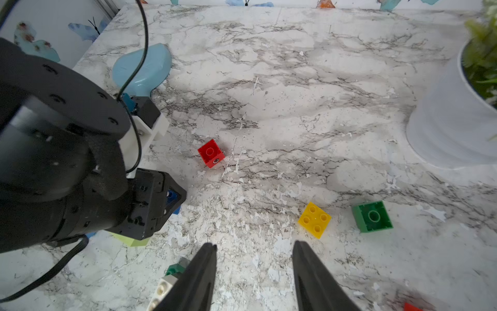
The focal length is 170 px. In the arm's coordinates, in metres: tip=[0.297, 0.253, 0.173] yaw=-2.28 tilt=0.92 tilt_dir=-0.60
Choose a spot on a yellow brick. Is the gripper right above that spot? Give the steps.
Yellow brick: at (315, 220)
Going straight down, the gripper lands at: (267, 248)
Offset right in the picture ≈ 0.063 m
Offset up in the picture ≈ 0.032 m
Picture right, in the arm's axes = (cos(yaw), sin(yaw)) = (cos(-2.28), sin(-2.28)) = (-0.651, -0.759)
Picture up, in the arm's axes = (-sin(yaw), cos(yaw)) = (0.759, -0.651)
Move = offset right × picture right + offset up × picture up = 0.063 × (-0.651, -0.759) + 0.032 × (0.759, -0.651) = (-0.017, -0.069) m
New position = tip + move = (0.297, 0.253) + (-0.017, -0.069) = (0.280, 0.184) m
Length of the move = √((-0.017)² + (-0.069)²) = 0.071 m
Lined up (within 0.02 m)? 0.071 ≥ 0.02, so no
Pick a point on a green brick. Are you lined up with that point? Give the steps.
Green brick: at (372, 215)
Going straight down, the gripper lands at: (267, 248)
Offset right in the picture ≈ 0.135 m
Offset up in the picture ≈ 0.036 m
Picture right, in the arm's axes = (cos(yaw), sin(yaw)) = (cos(-2.28), sin(-2.28)) = (-0.651, -0.759)
Picture up, in the arm's axes = (-sin(yaw), cos(yaw)) = (0.759, -0.651)
Move = offset right × picture right + offset up × picture up = 0.135 × (-0.651, -0.759) + 0.036 × (0.759, -0.651) = (-0.061, -0.126) m
New position = tip + move = (0.297, 0.253) + (-0.061, -0.126) = (0.236, 0.127) m
Length of the move = √((-0.061)² + (-0.126)²) = 0.140 m
Lined up (within 0.02 m)? 0.140 ≥ 0.02, so no
